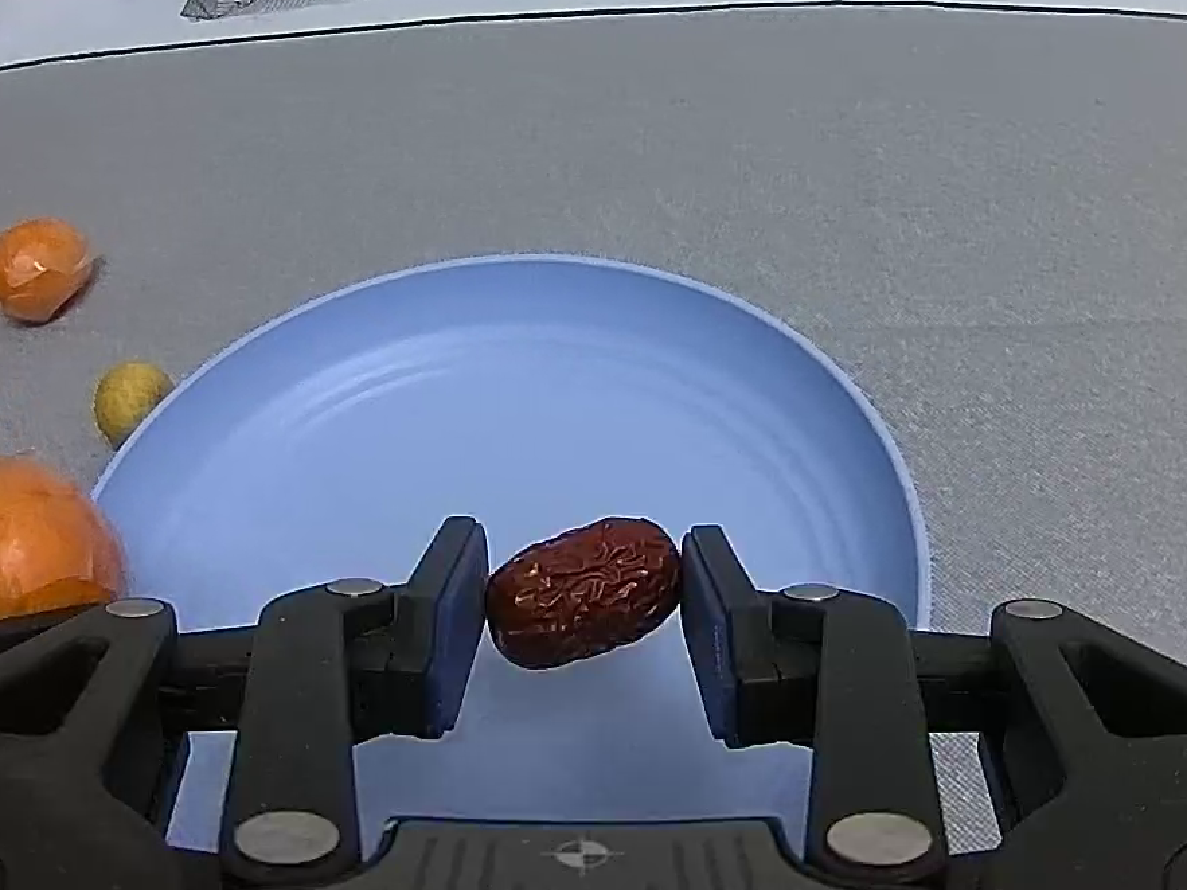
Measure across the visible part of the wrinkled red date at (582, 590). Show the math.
Real size: about 1.8 cm
Opposite edges: (564, 534), (603, 651)
Size in pixels = sqrt((603 - 564)^2 + (651 - 534)^2) = 123 px
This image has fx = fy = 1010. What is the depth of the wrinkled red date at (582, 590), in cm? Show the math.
Distance = focal length * real size / size in pixels = 1010 * 1.8 / 123 = 14.8 cm
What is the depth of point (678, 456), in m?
0.255
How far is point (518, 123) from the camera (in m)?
0.398
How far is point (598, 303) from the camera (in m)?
0.282
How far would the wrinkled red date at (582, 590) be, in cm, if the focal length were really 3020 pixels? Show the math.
Distance = focal length * real size / size in pixels = 3020 * 1.8 / 123 = 44.2 cm
